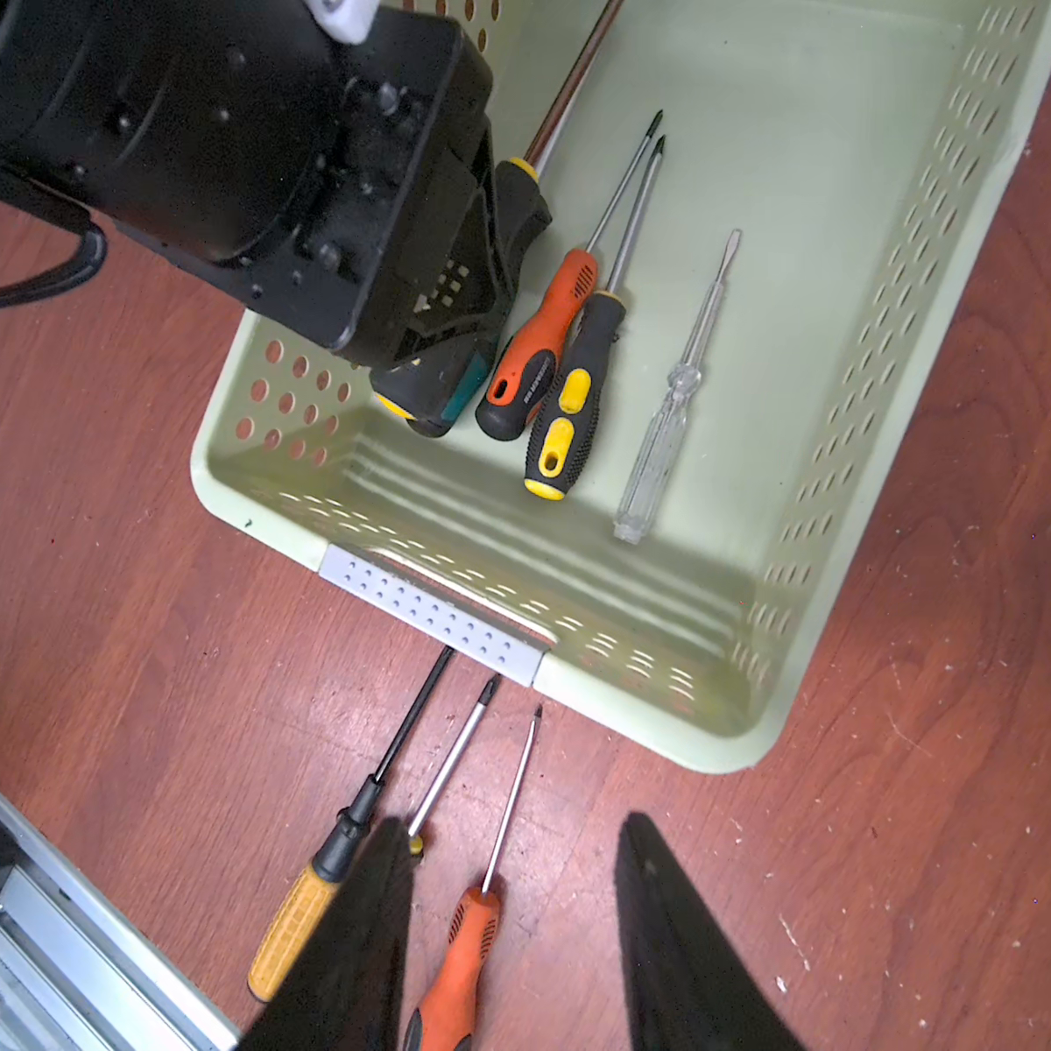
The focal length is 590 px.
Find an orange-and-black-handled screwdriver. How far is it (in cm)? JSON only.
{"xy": [521, 381], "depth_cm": 24.7}
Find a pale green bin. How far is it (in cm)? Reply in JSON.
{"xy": [848, 118], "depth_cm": 24.6}
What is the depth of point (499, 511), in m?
0.268
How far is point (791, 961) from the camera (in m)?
0.223
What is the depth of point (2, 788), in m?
0.324
